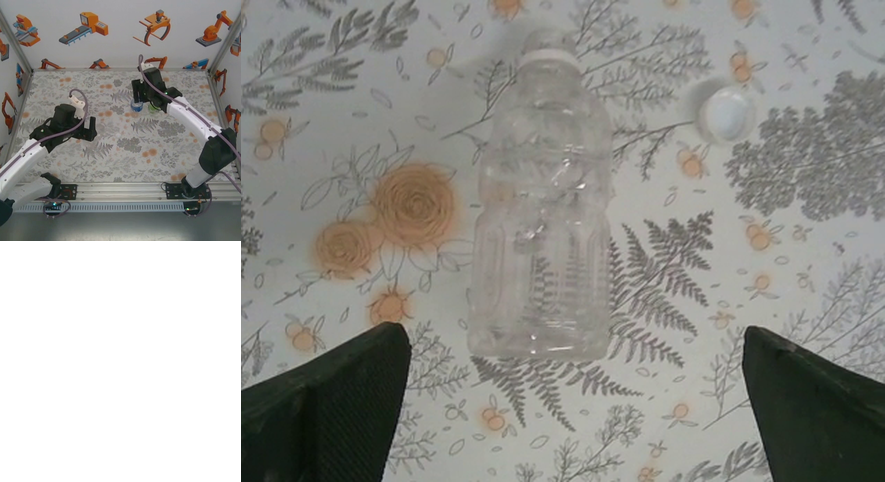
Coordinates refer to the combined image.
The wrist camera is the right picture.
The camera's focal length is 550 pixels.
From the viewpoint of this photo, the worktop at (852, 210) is 33 cm away.
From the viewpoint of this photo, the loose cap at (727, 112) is 30 cm away.
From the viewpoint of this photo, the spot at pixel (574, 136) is 30 cm away.
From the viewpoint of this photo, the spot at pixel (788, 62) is 32 cm away.
